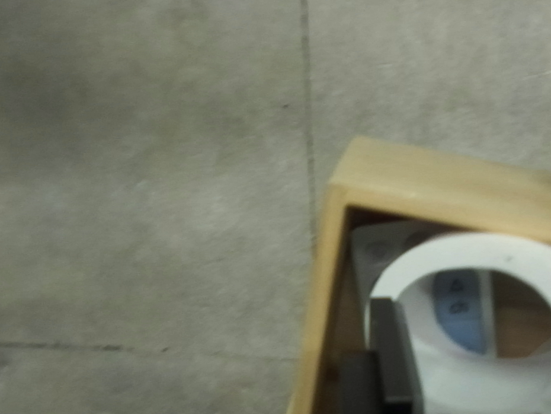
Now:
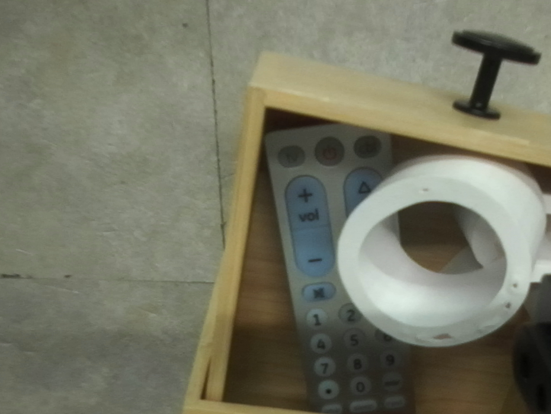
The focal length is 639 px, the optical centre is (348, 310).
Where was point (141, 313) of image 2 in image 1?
[235, 388]
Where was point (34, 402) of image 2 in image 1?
out of view
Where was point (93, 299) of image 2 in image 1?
[189, 373]
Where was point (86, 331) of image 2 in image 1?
[181, 404]
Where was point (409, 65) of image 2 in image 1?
[515, 139]
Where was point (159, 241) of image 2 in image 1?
[253, 317]
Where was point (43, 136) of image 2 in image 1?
[148, 215]
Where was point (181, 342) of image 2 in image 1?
out of view
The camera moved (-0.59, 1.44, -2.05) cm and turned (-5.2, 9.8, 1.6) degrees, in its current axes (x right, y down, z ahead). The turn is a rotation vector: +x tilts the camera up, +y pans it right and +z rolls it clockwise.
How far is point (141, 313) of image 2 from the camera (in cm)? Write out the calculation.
Match in image 1: (235, 388)
Lens distortion: small
With the camera's turn undone = (235, 388) rotated by (5.2, -9.8, -1.6) degrees = (120, 337)
Shift in y = 337 - 313 = 24 px
Pixels from centre = 337 - 310 = 27 px
Depth = (focal length * move down - pixels from centre * move ahead) / shift = (639 * 1.44 - 27 * (-2.05)) / 24 = (920.16 - (-55.35)) / 24 = 975.51 / 24 = 40.6 cm
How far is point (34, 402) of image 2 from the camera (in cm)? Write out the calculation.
Match in image 1: out of view, so can't triangulate
Estimated depth ≈ 44.5 cm
